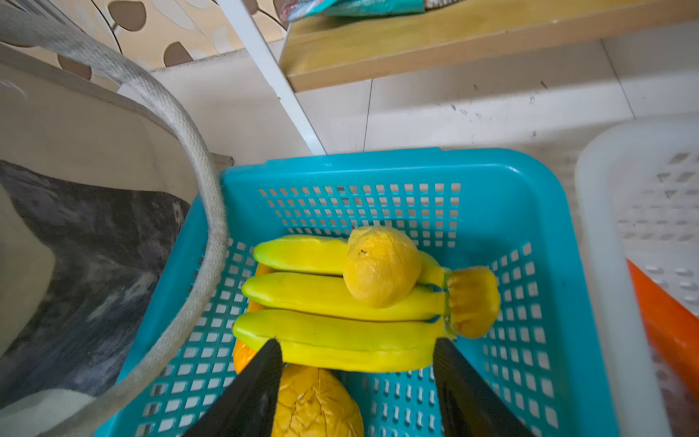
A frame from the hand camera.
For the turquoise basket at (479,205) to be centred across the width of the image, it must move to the left.
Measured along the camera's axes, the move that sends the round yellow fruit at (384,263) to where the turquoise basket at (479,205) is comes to 6.8 cm to the right, 3.5 cm up and 1.4 cm forward.
